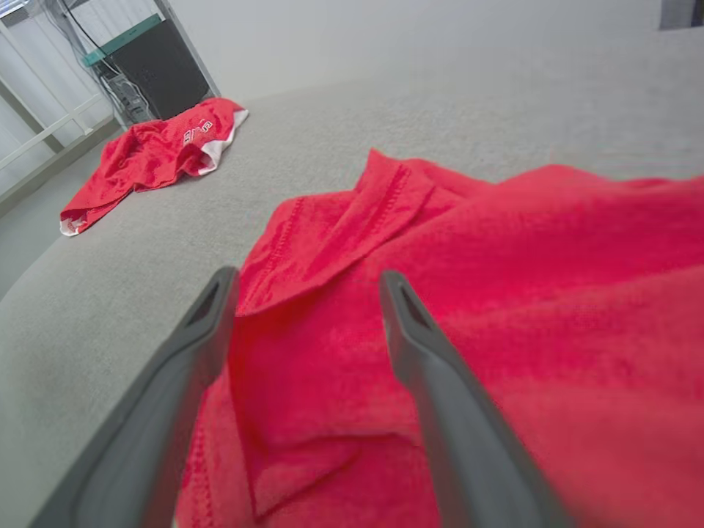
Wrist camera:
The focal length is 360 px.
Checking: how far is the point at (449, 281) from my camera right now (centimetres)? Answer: Roughly 13.1 cm.
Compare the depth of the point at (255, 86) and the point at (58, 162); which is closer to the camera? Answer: Looks like the point at (255, 86).
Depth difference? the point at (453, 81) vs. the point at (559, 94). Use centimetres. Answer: Close to 6.9 cm.
